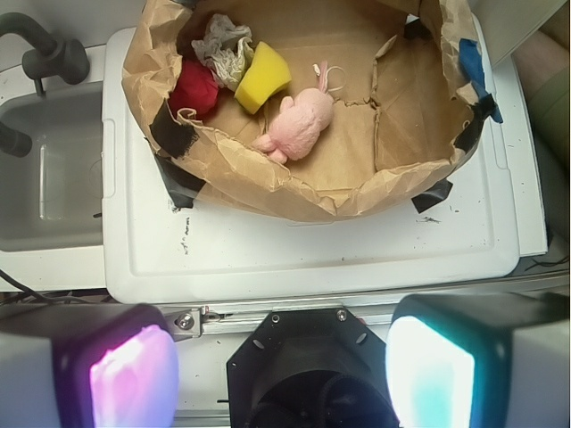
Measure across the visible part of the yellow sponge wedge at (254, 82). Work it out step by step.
Real span: about 5.7 cm
Edge pixels: (237, 100), (281, 56)
Span in the image = sqrt((281 - 237)^2 + (100 - 56)^2) = 62 px
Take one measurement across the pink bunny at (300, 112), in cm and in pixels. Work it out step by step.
Real span: about 4.4 cm
Edge pixels: (282, 99), (324, 129)
Span in the image = sqrt((324 - 282)^2 + (129 - 99)^2) = 52 px
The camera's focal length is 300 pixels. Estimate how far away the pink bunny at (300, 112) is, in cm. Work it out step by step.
Distance = focal length * real span / span in the image = 300 * 4.4 / 52 = 25.4 cm
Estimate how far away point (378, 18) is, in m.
0.278
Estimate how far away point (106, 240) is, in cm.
28.7
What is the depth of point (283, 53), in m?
0.291
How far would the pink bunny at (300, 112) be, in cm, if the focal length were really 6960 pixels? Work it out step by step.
Distance = focal length * real span / span in the image = 6960 * 4.4 / 52 = 588.9 cm
